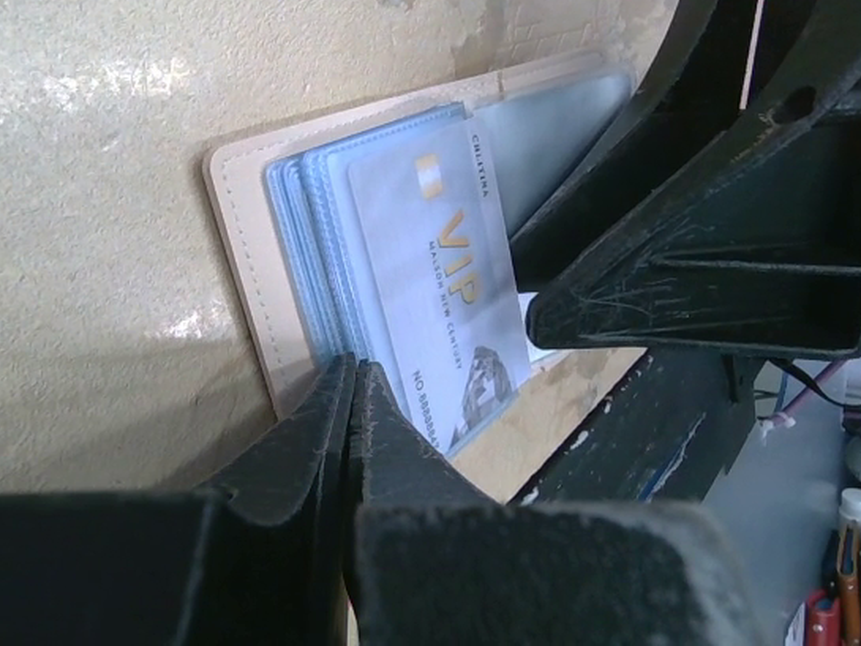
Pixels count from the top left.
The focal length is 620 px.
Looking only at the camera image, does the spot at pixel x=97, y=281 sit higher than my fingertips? yes
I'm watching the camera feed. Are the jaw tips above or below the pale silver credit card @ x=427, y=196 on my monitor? below
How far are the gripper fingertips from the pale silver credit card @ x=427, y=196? 49 mm
